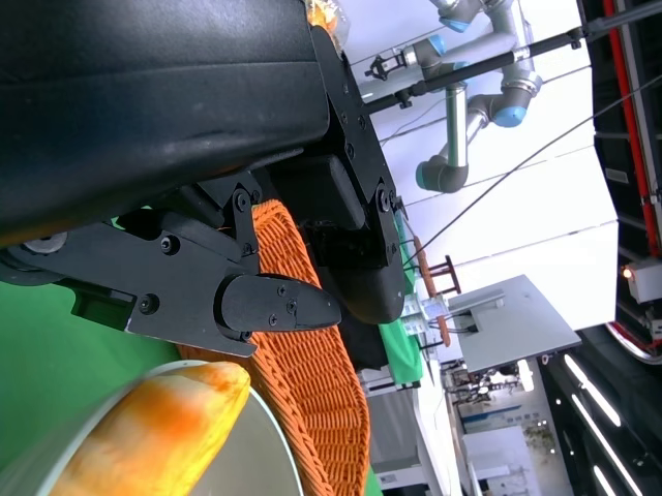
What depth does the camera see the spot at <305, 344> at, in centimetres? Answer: 46.2 cm
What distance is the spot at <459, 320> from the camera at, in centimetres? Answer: 150.1 cm
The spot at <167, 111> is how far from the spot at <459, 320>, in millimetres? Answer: 1537 mm
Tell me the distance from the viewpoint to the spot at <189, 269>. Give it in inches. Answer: 4.5 in
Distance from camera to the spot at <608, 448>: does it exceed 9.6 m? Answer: no
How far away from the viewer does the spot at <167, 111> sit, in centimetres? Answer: 7.0 cm
